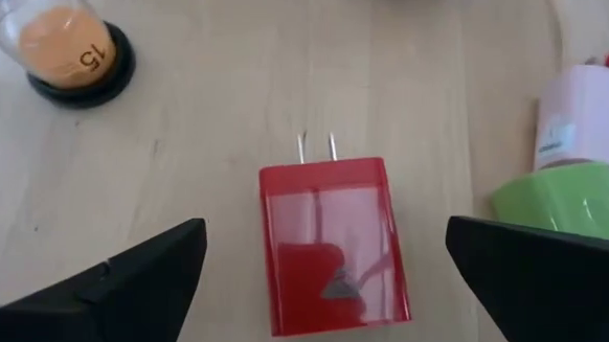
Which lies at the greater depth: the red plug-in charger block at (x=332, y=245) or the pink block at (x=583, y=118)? the pink block
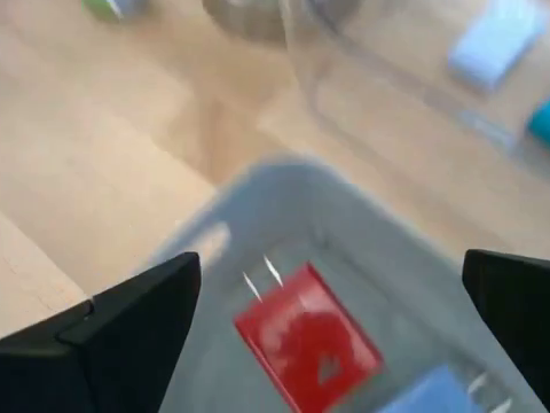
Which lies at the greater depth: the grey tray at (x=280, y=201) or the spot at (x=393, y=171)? the spot at (x=393, y=171)
